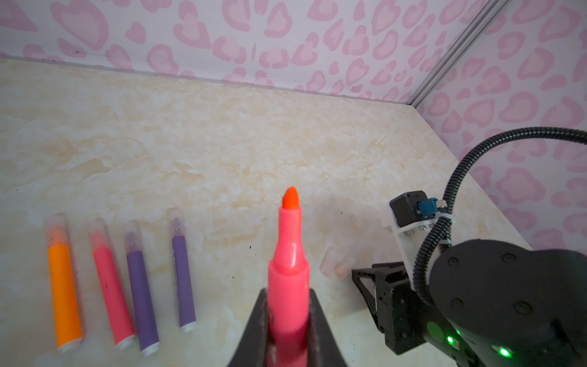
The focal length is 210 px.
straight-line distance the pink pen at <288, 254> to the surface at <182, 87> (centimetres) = 46.5
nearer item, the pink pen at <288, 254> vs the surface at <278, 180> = pink pen at <288, 254>
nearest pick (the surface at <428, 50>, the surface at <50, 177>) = surface at <50, 177>
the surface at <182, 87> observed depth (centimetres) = 42.5
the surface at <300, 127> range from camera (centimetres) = 46.7
